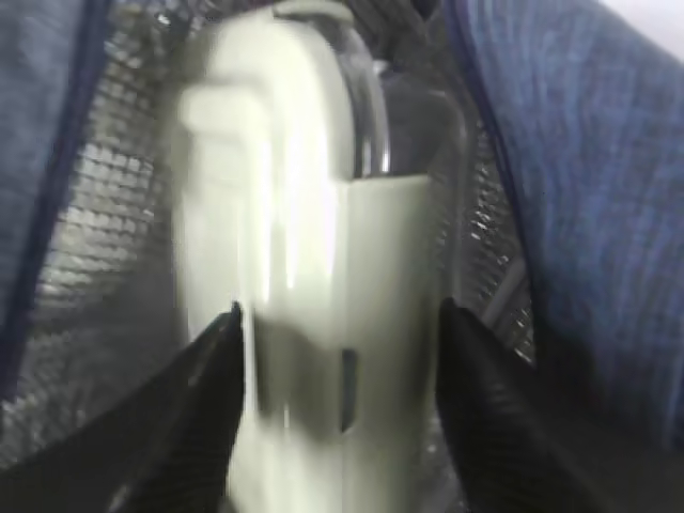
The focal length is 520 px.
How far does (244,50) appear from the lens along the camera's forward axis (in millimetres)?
116

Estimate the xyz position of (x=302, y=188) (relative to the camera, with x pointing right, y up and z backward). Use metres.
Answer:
(-0.008, 0.009, -0.100)

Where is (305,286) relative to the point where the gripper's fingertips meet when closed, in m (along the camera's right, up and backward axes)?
(-0.006, 0.016, 0.019)

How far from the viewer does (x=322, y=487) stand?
0.360 feet

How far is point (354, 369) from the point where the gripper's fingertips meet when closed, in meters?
0.02

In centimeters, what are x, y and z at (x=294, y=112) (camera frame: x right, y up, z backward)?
(-1.0, 2.4, -10.2)

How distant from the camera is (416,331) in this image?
0.10 meters

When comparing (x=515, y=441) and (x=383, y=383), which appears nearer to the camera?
(x=515, y=441)

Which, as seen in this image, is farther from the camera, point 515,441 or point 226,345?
point 226,345

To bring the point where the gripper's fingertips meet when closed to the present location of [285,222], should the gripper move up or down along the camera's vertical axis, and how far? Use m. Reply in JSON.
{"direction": "up", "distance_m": 0.028}

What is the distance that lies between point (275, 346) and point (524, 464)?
0.176 ft

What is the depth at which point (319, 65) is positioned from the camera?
0.329ft

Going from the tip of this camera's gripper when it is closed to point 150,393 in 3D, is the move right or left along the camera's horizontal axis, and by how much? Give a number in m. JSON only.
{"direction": "left", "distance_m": 0.030}

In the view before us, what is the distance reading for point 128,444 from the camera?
7.0 cm

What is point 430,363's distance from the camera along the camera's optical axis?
0.371 ft

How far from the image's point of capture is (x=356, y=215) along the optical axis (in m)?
0.10

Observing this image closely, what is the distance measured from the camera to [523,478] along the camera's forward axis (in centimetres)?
7.3

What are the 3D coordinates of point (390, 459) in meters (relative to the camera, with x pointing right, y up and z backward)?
(0.010, -0.046, -0.109)

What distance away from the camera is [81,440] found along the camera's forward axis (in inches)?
2.82

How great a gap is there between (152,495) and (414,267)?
59 mm

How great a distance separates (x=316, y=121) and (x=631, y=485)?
0.239ft

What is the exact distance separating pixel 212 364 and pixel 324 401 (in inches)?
0.94

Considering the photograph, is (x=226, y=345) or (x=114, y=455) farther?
(x=226, y=345)
